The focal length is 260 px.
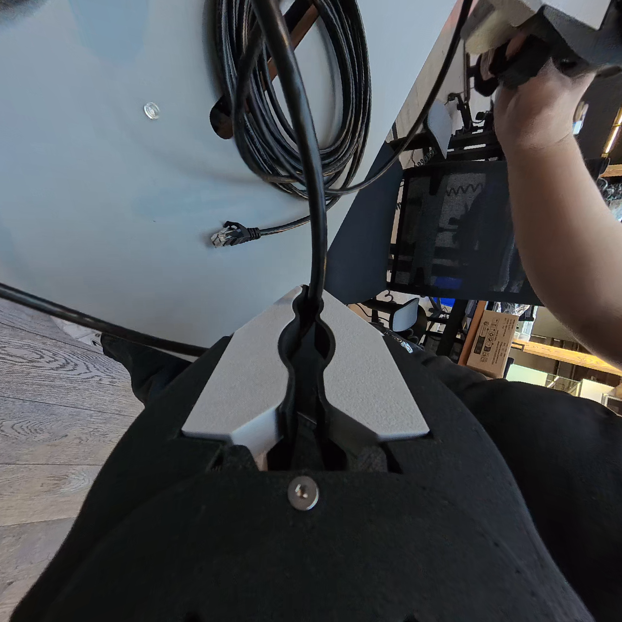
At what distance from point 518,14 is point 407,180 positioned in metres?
0.957

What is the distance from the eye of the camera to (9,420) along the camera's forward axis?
67.0 centimetres

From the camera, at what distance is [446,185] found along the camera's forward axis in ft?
2.992

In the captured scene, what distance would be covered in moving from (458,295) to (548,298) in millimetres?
686

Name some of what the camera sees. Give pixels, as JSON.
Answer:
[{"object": "black cable", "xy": [304, 134]}]

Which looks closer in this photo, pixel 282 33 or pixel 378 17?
pixel 282 33

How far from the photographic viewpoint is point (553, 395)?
0.263 meters

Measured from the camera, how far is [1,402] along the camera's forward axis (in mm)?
652

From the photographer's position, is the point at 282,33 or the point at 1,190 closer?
the point at 282,33

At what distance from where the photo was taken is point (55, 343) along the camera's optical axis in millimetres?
707

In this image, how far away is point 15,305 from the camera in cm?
63.4

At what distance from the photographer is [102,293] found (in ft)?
0.509

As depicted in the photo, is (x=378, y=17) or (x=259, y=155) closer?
(x=259, y=155)

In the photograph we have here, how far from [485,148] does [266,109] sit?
8.643ft

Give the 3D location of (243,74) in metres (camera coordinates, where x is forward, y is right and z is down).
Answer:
(0.172, -0.045, -0.156)

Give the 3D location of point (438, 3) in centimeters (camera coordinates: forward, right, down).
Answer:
(39.8, 19.4, -47.0)

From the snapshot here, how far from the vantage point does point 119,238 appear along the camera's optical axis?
0.510ft

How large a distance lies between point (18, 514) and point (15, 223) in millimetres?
1086
